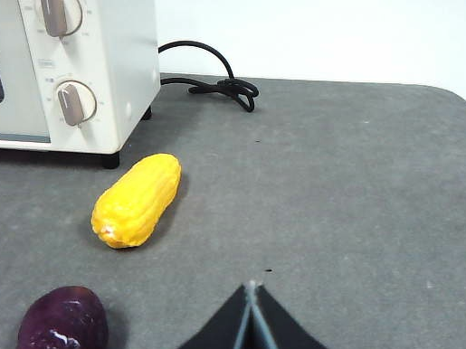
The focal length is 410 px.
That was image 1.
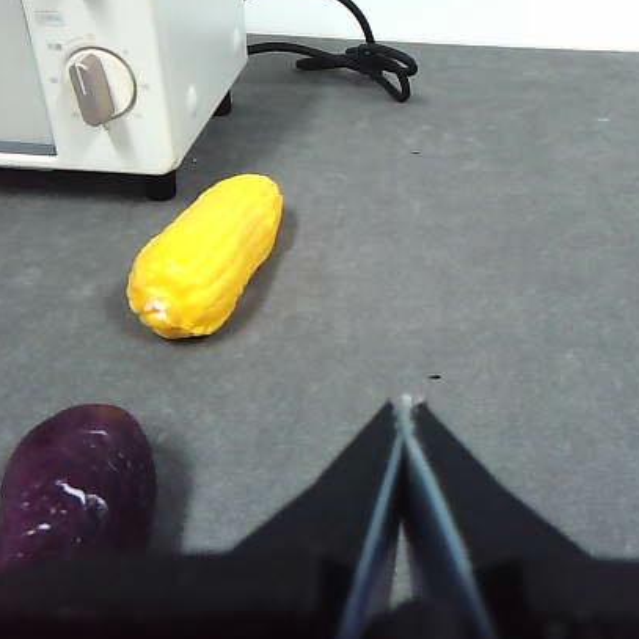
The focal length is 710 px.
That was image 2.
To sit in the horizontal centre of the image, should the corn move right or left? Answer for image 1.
Right
